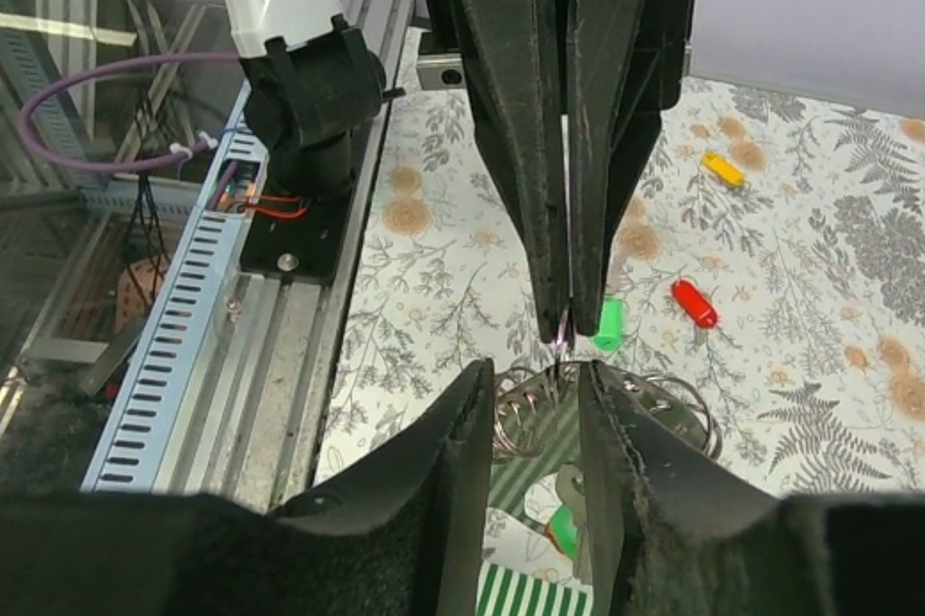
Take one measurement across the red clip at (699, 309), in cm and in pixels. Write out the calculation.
True size ≈ 4.8 cm
Edges: (673, 283), (715, 325)
Size in pixels = √((715 - 673)² + (325 - 283)²) = 59 px
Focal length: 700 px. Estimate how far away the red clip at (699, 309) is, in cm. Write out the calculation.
Depth = focal length × true size / size in pixels = 700 × 4.8 / 59 = 56.9 cm
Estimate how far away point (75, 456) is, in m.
0.431
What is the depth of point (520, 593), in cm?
42.5
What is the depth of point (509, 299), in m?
0.554
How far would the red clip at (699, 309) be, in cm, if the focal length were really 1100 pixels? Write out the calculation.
Depth = focal length × true size / size in pixels = 1100 × 4.8 / 59 = 89.5 cm
